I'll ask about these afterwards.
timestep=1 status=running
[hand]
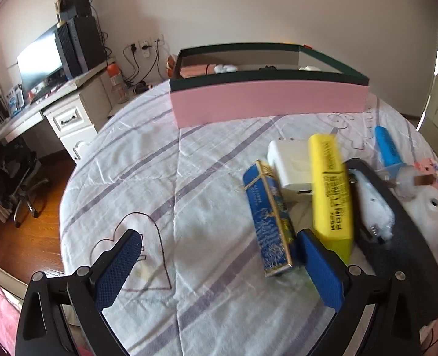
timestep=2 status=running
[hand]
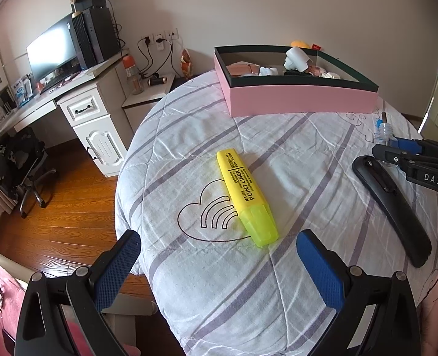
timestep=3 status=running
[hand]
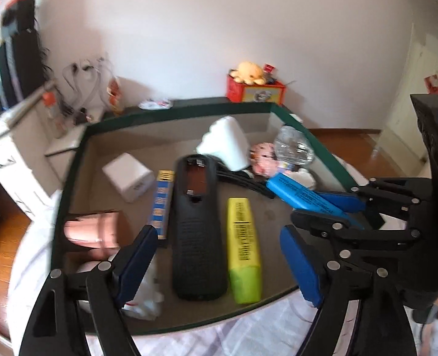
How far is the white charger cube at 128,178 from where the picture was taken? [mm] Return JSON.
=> {"answer_mm": 182}
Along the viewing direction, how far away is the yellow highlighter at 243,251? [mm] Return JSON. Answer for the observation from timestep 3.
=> {"answer_mm": 146}
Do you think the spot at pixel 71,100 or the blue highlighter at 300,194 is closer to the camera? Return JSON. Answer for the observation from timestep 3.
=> {"answer": "blue highlighter at 300,194"}
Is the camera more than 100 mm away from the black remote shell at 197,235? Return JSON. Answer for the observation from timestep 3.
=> {"answer": true}
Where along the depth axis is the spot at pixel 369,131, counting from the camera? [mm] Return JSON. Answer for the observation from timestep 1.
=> {"answer_mm": 185}
